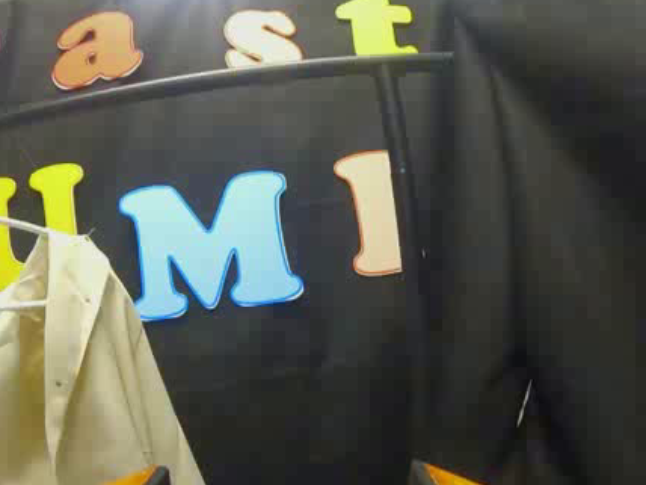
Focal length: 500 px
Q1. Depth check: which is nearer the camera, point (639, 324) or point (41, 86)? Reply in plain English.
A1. Should be point (639, 324).

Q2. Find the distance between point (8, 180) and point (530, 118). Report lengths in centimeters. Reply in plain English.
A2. About 114.0 centimetres, straight-line.

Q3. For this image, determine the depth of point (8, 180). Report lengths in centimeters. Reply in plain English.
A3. The camera is 87.5 centimetres from point (8, 180).

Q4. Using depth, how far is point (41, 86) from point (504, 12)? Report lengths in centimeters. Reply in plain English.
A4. My estimate is 110.0 centimetres.

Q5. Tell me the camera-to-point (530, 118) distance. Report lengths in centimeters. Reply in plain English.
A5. The depth is 95.4 centimetres.

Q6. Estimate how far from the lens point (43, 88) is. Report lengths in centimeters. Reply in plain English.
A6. I'd say 91.7 centimetres.

